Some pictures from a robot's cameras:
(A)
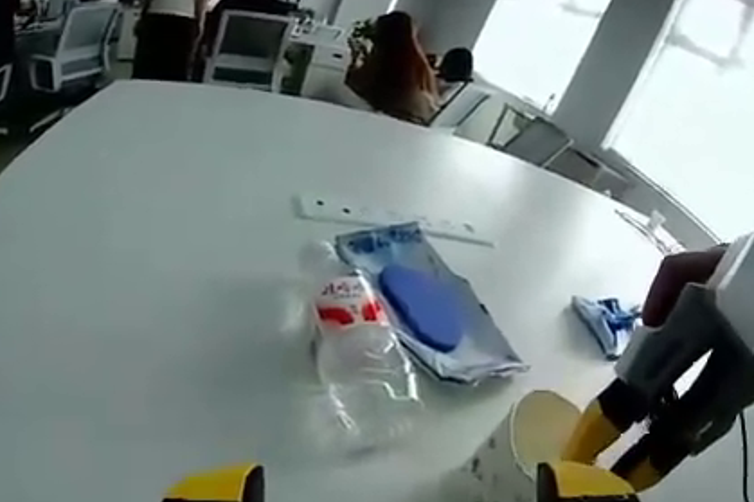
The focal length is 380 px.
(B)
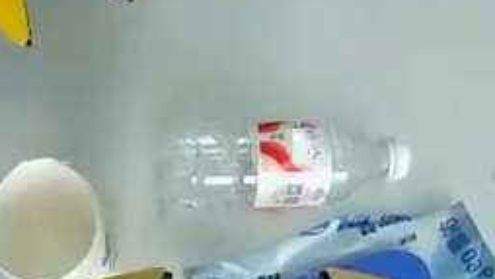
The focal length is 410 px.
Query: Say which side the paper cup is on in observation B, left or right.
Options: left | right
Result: left
